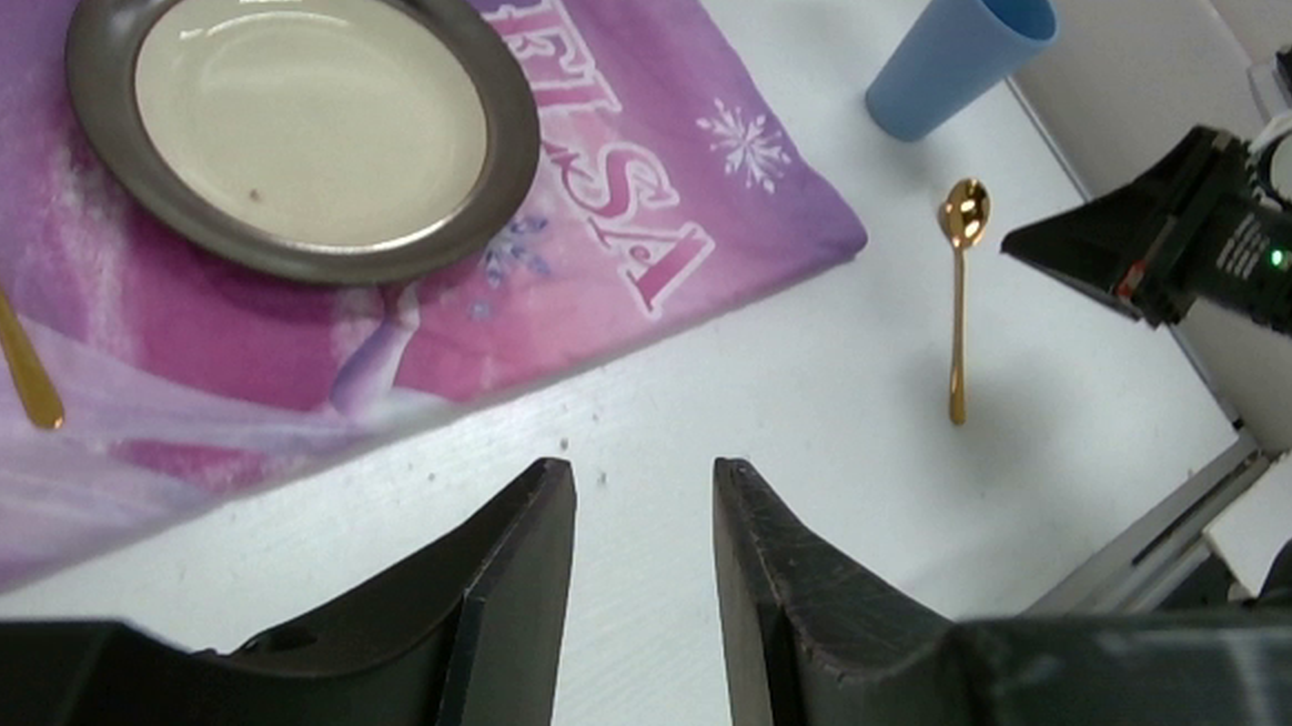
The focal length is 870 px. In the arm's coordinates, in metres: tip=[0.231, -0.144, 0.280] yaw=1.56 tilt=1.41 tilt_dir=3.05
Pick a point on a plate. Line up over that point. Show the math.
Plate: pixel (307, 96)
Spot straight below the gripper: (392, 698)
Gap right in the picture ≈ -0.089 m
Gap up in the picture ≈ 0.292 m
Picture right, in the arm's axes = (cos(yaw), sin(yaw)) = (cos(1.56), sin(1.56)) = (0.011, 1.000)
Picture up, in the arm's axes = (-sin(yaw), cos(yaw)) = (-1.000, 0.011)
Move = gap right · picture right + gap up · picture up = -0.089 · (0.011, 1.000) + 0.292 · (-1.000, 0.011) = (-0.293, -0.086) m
New position = tip + move = (0.231, -0.144) + (-0.293, -0.086) = (-0.062, -0.230) m
Distance to move = √((-0.293)² + (-0.086)²) = 0.305 m
Lined up already (within 0.02 m)? 0.305 ≥ 0.02, so no
